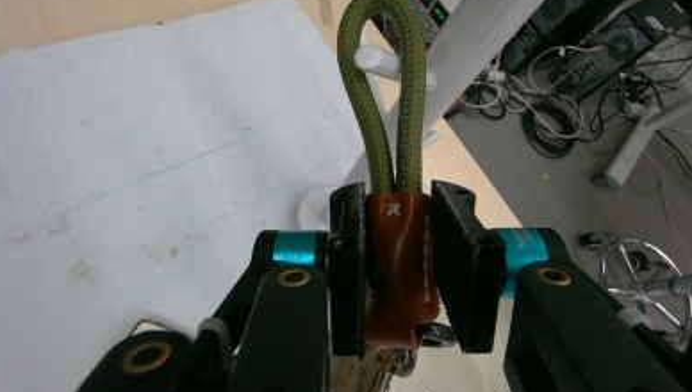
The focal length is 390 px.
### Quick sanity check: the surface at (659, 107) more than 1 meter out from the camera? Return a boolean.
True

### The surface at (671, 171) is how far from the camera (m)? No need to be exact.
About 1.47 meters.

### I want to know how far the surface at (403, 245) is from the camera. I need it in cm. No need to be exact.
10 centimeters.

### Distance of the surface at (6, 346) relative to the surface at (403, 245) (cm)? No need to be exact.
~26 centimeters

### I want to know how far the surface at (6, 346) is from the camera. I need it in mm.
About 228 millimeters from the camera.

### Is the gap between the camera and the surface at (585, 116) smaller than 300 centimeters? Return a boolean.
True

